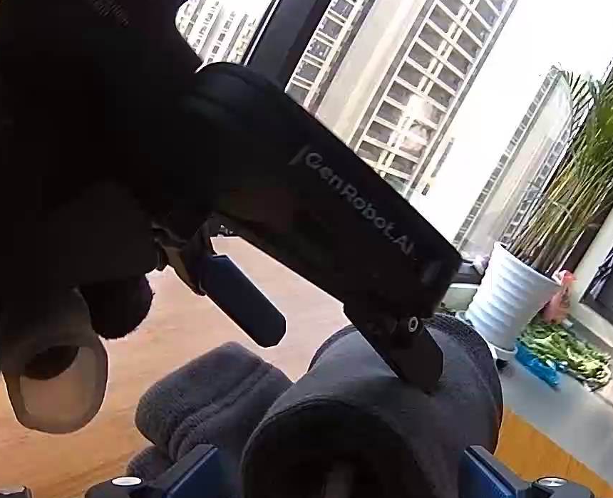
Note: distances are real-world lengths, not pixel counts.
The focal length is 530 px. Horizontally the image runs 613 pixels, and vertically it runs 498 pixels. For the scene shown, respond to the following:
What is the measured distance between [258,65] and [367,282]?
0.983 meters

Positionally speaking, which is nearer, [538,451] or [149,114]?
[149,114]

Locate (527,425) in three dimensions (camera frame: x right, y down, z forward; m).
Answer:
(0.189, 0.148, 0.411)

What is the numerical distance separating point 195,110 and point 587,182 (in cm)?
203.7

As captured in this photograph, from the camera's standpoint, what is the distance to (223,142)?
118 mm

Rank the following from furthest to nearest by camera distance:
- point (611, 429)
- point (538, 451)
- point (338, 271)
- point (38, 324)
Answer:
point (611, 429), point (538, 451), point (338, 271), point (38, 324)

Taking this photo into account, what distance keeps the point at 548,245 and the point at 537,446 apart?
1.702m

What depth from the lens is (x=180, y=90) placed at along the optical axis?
0.118 m

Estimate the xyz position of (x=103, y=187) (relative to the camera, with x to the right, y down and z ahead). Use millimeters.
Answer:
(-47, -15, 118)

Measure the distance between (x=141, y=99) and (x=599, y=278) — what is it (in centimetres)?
393.0

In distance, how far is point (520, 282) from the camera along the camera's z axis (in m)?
1.873

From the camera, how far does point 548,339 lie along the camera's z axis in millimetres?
2654

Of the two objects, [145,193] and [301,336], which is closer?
[145,193]

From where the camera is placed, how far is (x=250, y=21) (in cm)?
104.0

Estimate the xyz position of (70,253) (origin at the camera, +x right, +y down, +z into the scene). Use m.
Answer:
(-0.055, 0.000, 0.115)

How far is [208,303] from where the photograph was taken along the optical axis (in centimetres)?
37.2

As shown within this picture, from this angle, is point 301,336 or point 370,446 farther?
point 301,336

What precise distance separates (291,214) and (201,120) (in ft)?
0.099

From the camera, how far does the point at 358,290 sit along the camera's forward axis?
13.6cm

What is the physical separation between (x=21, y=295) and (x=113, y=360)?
0.562 ft

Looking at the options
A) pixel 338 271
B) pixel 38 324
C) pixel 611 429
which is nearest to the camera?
pixel 38 324

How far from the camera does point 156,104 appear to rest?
0.381 feet

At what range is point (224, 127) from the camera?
117 mm
